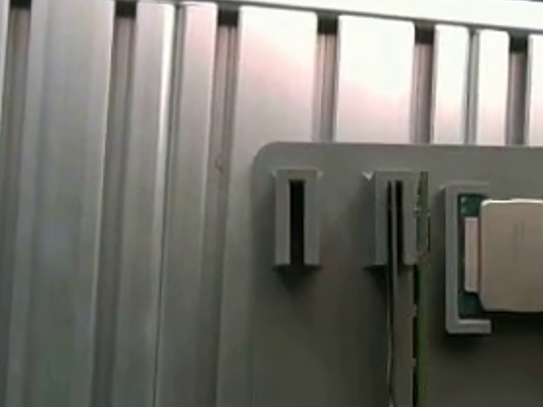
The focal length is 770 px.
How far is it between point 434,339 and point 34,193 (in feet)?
0.540

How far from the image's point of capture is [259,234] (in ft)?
0.994

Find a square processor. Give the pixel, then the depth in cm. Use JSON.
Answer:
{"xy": [528, 252], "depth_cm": 28.4}

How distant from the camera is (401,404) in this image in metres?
0.290

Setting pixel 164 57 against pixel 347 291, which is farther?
pixel 164 57

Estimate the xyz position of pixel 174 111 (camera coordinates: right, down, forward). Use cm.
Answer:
(-3.7, -3.5, 31.5)

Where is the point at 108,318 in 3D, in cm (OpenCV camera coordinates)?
(-6.2, 4.5, 30.4)

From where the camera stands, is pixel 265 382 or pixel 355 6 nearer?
pixel 265 382

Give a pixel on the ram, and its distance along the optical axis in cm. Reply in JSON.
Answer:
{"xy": [405, 359], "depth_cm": 29.2}

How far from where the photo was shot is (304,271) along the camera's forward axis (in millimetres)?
299

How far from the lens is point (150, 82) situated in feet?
1.039

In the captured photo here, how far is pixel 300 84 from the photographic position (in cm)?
31.5

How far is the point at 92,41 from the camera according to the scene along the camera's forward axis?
319mm

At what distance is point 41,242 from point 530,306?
0.620 ft

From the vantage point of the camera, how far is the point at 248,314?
0.987ft

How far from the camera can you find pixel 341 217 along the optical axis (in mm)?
302

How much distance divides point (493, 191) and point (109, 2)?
0.168 meters

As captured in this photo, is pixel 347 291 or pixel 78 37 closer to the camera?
pixel 347 291
